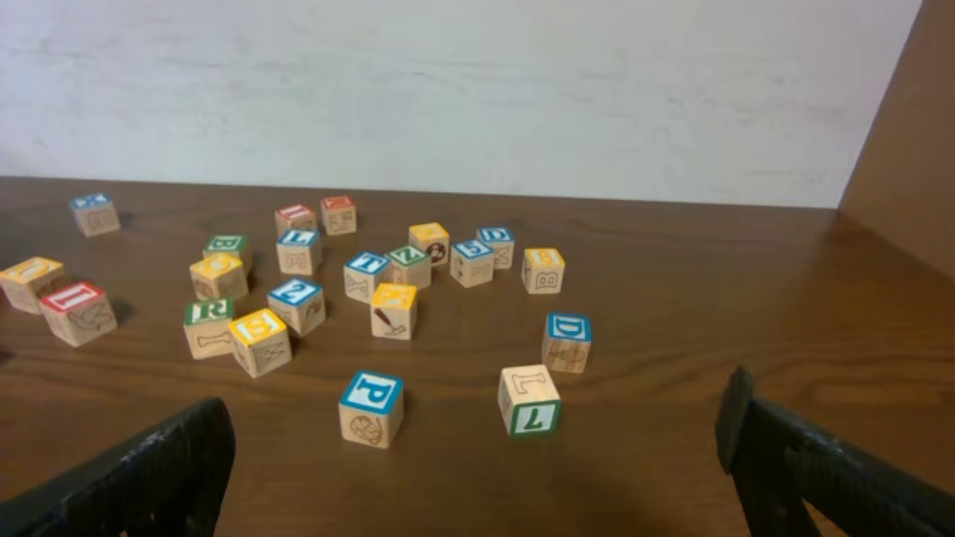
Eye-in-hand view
(1) Teleop here, how wide is the yellow-faced cube located at x=260, y=330 so I can set the jaws, in millimetres? Digits only.
Solution: 39
